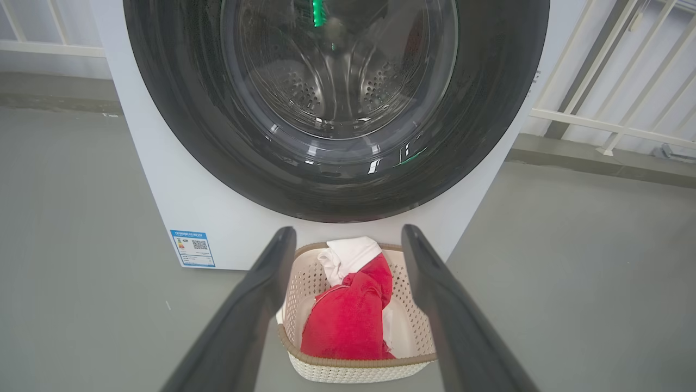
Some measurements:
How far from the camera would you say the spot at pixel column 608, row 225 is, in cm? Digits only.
96.7
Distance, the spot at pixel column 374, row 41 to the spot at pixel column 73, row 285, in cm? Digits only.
76.1
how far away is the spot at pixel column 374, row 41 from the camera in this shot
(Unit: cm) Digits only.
36.0
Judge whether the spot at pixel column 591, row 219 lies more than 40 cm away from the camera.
yes
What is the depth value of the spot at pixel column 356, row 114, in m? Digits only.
0.428
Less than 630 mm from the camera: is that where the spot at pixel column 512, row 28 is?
yes
